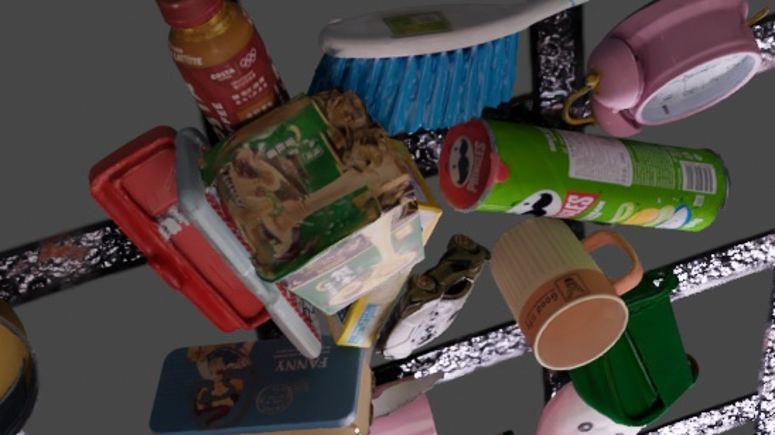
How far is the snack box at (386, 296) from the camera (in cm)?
98.3
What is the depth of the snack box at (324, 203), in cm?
86.0
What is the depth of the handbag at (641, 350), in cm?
119.2
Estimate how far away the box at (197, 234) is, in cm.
93.2
